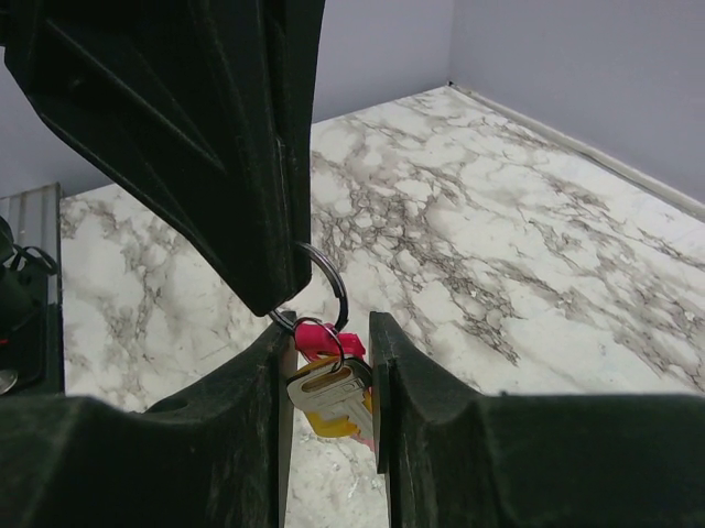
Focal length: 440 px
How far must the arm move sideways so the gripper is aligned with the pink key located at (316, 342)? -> Left by 0.4 centimetres.
